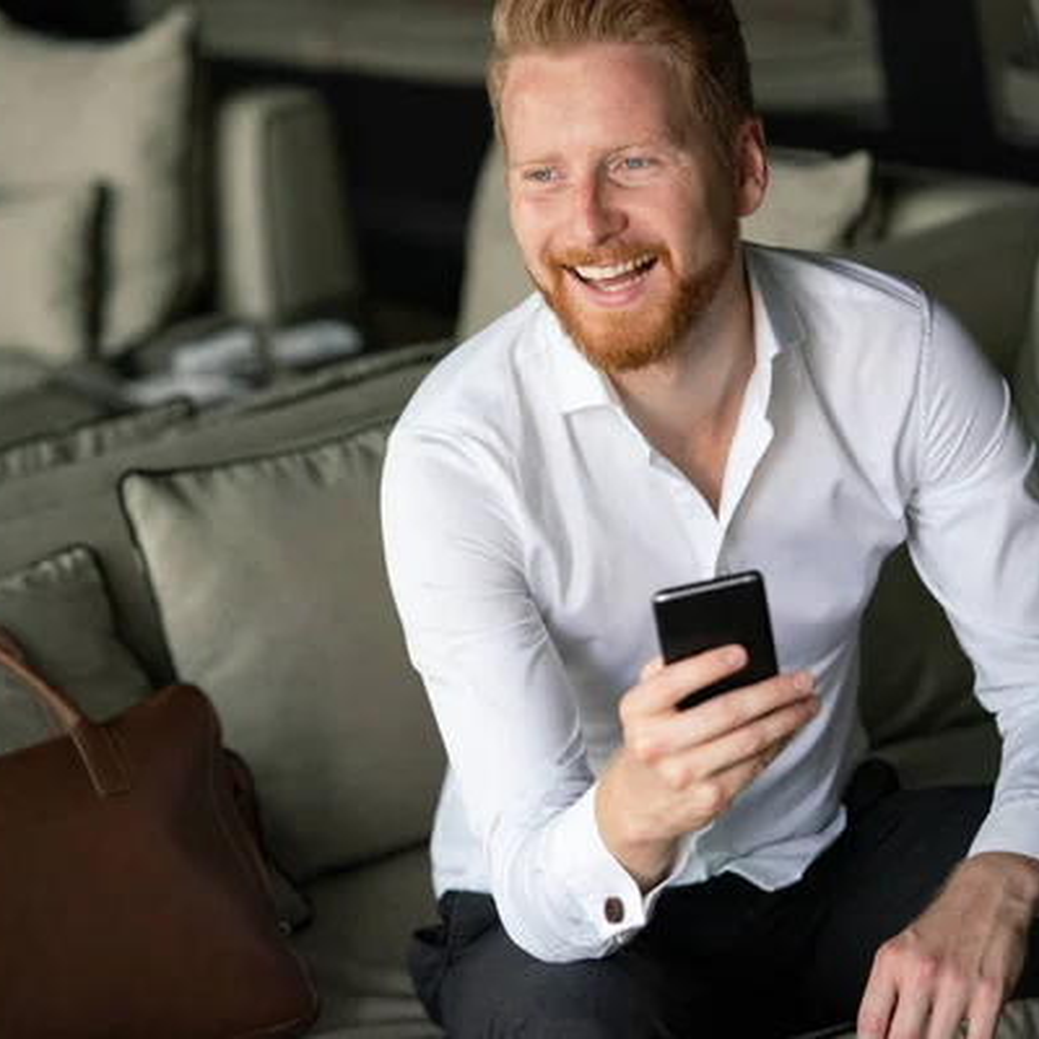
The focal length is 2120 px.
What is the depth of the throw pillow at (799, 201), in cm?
238.9
